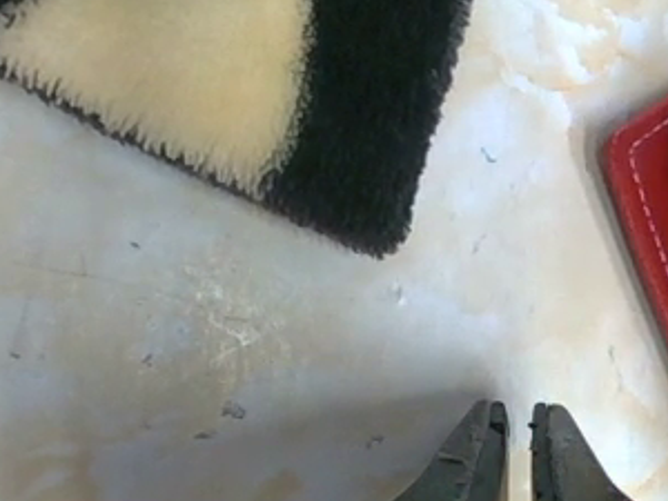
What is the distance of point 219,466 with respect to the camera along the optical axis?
0.434ft

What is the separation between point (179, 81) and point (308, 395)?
4.7 centimetres

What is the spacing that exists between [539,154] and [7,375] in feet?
0.280

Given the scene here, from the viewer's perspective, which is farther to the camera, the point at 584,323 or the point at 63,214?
the point at 584,323

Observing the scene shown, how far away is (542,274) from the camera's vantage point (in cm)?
15.7

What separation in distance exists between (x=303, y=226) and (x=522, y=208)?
1.63 inches

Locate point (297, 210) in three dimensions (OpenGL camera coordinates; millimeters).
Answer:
(-4, 5, -128)

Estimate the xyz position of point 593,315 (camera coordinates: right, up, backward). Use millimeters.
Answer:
(45, -11, -162)

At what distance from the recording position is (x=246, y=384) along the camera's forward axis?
0.440 ft

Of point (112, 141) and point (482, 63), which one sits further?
point (482, 63)

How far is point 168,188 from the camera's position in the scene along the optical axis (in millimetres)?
130

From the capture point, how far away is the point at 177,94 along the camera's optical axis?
0.386ft

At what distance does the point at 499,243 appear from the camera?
6.02 inches

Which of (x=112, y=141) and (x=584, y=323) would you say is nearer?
(x=112, y=141)

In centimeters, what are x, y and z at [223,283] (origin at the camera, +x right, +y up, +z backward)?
(-1.4, -0.5, -13.3)

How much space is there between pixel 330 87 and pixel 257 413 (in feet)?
0.147

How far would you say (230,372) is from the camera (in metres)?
0.133

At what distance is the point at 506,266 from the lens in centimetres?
15.3

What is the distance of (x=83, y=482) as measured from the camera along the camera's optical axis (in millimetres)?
125

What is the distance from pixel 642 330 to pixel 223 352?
7.8 cm

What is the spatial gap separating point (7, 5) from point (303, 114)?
0.035 metres
